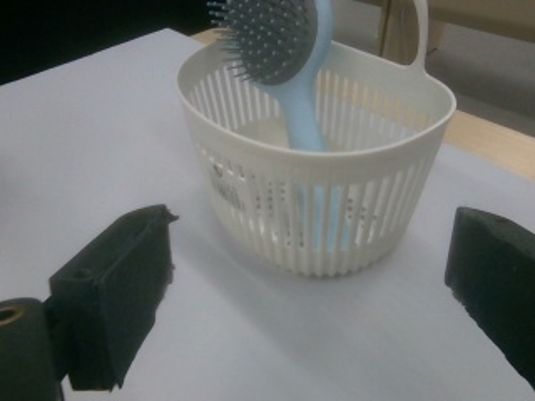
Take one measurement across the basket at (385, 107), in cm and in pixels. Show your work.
Physical size ≈ 12.7 cm
Edges: (205, 172), (443, 129)
Size in the image = √((443 − 205)² + (172 − 129)²) = 242 px
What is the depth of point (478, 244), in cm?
8.5
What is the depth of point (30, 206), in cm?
29.0
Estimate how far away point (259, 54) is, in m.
0.222
